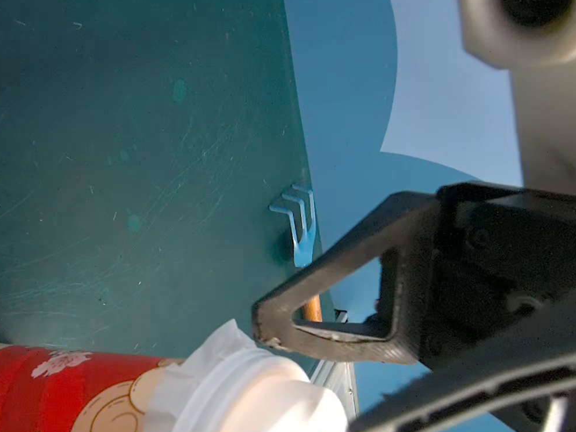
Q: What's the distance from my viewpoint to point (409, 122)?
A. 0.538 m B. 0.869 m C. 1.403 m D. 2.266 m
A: A
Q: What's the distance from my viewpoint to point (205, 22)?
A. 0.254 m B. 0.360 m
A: B
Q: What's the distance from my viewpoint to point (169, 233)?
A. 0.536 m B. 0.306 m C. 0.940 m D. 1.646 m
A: B
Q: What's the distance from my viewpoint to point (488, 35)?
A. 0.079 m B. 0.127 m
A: B
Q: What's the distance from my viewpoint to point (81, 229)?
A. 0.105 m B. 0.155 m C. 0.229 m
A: C
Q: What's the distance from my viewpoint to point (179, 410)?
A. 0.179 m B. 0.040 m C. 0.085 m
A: C
